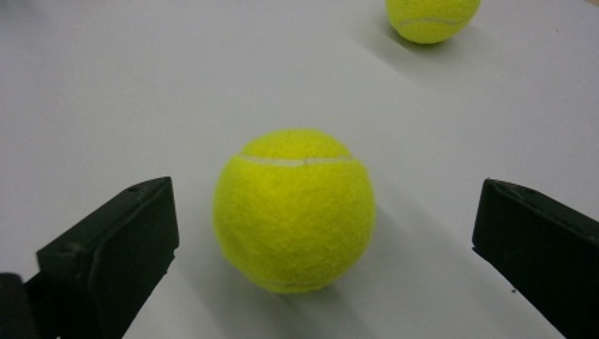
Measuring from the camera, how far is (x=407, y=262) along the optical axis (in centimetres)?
15.3

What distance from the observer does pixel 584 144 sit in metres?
0.198

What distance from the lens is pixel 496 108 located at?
0.212 meters

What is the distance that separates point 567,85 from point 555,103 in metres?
0.026

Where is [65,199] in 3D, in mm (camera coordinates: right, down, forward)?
(-124, 16, 162)

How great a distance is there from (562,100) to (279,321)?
24.5 cm

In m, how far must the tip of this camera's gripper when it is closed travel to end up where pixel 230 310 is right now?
0.074

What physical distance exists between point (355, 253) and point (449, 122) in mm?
138

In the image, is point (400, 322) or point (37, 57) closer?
point (400, 322)

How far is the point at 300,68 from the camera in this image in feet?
0.736

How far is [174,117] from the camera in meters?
0.194

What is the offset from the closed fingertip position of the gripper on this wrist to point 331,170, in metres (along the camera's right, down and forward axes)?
(0.002, -0.006, -0.010)

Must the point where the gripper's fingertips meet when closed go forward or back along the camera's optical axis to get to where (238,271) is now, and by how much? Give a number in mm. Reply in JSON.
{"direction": "forward", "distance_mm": 34}

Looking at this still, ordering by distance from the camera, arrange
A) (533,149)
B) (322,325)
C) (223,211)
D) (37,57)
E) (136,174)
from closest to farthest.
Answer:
(223,211), (322,325), (136,174), (533,149), (37,57)

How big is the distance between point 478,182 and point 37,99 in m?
0.280

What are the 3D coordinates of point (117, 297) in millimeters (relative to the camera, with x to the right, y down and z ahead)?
(-37, 26, 62)

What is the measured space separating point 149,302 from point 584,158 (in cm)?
26.2

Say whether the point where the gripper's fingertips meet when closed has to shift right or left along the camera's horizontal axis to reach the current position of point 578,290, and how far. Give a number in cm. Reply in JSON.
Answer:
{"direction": "right", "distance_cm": 4.9}

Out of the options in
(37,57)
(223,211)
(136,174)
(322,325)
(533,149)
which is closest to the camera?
(223,211)

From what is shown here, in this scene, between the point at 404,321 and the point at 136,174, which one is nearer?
the point at 404,321

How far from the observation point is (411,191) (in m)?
0.174

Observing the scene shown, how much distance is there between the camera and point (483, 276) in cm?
15.1

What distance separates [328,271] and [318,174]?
0.033 m

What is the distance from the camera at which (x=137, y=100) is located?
0.201 metres

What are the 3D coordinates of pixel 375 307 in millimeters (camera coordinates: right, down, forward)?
(35, 64, 141)

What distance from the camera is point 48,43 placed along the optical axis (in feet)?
0.746
